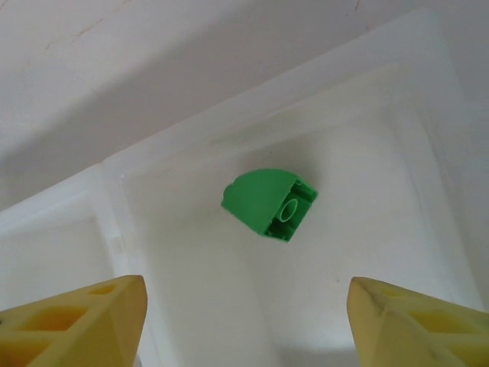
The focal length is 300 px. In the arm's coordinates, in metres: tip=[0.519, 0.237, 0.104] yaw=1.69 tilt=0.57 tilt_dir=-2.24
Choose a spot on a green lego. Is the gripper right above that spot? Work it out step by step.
Green lego: pixel (270, 199)
Where the gripper would land: (305, 235)
Gap right in the picture ≈ -0.008 m
Gap up in the picture ≈ 0.023 m
Picture right, in the arm's axes = (cos(yaw), sin(yaw)) = (cos(1.69), sin(1.69)) = (-0.119, 0.993)
Picture up, in the arm's axes = (-sin(yaw), cos(yaw)) = (-0.993, -0.119)
Move = gap right × picture right + gap up × picture up = -0.008 × (-0.119, 0.993) + 0.023 × (-0.993, -0.119) = (-0.022, -0.011) m
Goal = tip + move = (0.519, 0.237) + (-0.022, -0.011) = (0.497, 0.226) m
Distance to move = √((-0.022)² + (-0.011)²) = 0.025 m
Lined up (within 0.02 m)? 0.025 ≥ 0.02, so no
